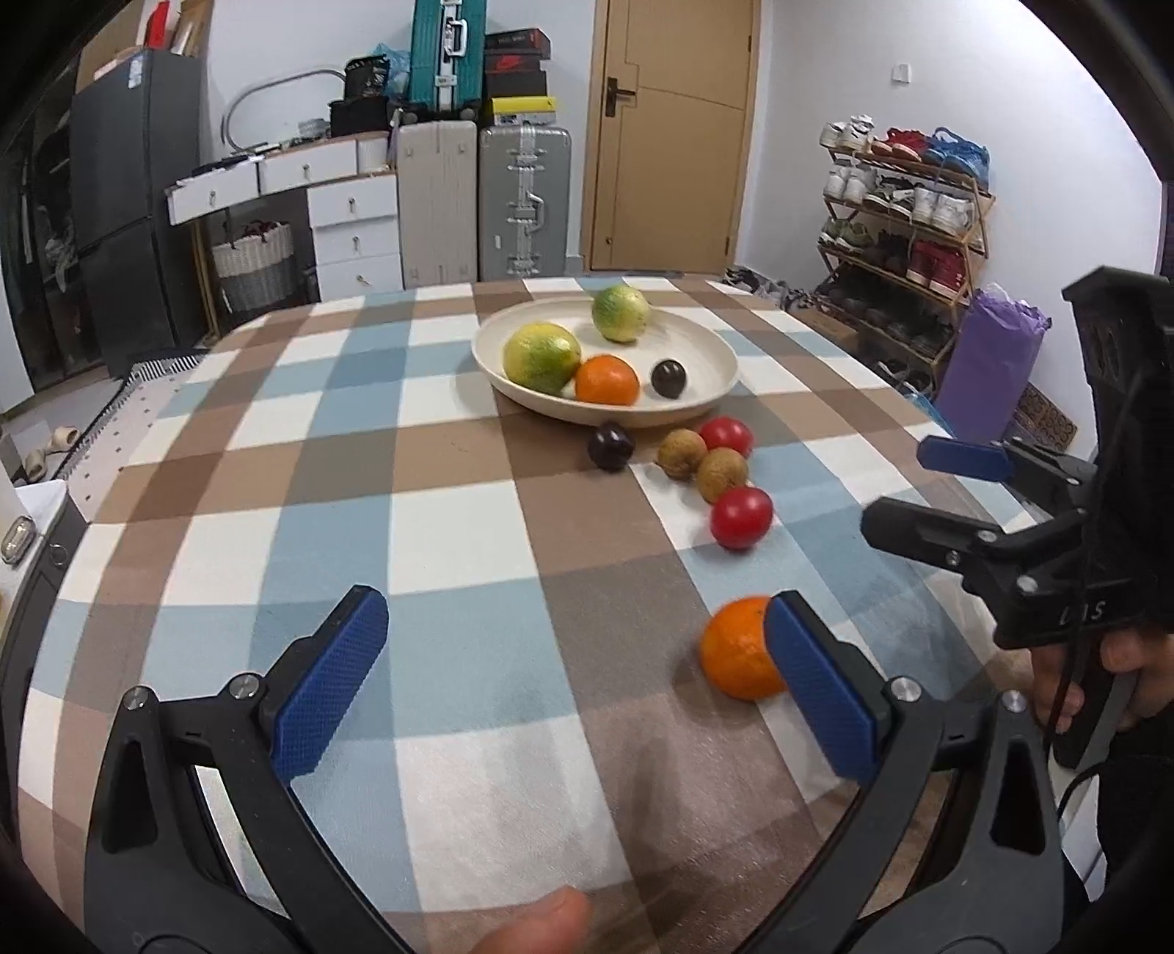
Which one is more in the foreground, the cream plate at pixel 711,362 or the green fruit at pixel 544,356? the green fruit
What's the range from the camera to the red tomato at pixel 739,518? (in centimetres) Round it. 19 centimetres
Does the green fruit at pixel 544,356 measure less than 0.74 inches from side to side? no
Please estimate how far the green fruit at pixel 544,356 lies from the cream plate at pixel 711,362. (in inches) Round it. 6 inches
